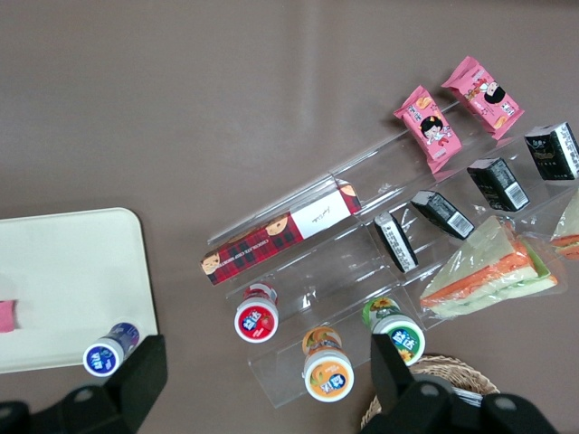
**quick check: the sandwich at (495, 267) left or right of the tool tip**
right

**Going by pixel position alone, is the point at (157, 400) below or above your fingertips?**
below

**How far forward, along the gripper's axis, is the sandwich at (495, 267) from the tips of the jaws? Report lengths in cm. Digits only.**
21.6

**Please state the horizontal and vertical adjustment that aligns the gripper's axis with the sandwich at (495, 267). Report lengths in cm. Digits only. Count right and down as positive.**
22.5, 2.8

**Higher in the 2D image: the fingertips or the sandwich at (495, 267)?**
the sandwich at (495, 267)

